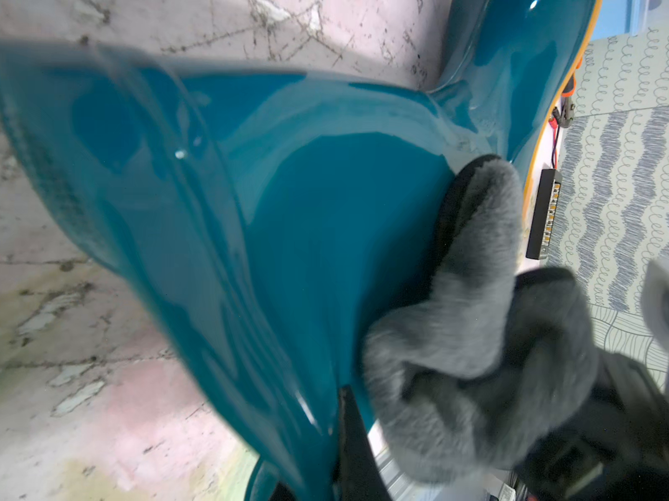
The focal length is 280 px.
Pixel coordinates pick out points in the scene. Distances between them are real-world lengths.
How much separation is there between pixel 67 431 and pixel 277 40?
0.550ft

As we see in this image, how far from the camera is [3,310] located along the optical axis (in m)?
0.083

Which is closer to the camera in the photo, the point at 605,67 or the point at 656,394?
the point at 656,394

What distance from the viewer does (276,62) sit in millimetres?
127

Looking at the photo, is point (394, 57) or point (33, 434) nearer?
point (33, 434)

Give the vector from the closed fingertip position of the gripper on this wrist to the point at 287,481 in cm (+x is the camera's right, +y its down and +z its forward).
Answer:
(-0.8, -0.2, -3.5)

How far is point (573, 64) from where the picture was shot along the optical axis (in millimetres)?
180

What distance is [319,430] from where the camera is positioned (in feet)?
0.252

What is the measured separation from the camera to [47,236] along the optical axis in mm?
87

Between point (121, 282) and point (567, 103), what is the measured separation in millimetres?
659

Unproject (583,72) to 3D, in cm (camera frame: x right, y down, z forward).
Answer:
(50.4, -34.0, 57.2)

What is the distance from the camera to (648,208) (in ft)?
1.717

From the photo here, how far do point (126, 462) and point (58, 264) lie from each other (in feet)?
0.263

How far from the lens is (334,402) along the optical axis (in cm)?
8.6

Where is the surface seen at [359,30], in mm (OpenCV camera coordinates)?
(14, -117, 158)

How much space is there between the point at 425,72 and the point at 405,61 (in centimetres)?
2.4

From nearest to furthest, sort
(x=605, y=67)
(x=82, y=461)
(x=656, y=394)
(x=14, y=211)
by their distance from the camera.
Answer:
(x=14, y=211), (x=82, y=461), (x=656, y=394), (x=605, y=67)

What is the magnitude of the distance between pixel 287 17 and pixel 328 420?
154 millimetres

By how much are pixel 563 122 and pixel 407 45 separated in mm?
487

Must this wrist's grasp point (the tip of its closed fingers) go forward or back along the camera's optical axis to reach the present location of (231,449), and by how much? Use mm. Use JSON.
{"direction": "forward", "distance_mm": 52}

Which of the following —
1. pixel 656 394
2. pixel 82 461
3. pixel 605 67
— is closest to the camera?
pixel 82 461

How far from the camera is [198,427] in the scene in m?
0.133

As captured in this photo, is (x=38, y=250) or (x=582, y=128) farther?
(x=582, y=128)

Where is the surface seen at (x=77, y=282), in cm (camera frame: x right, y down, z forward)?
(-8.7, 1.0, 9.4)

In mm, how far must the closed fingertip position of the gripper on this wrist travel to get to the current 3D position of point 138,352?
78

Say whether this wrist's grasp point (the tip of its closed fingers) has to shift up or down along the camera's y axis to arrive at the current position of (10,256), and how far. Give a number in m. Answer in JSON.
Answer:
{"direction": "up", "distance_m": 0.046}

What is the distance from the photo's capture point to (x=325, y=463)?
0.231 ft
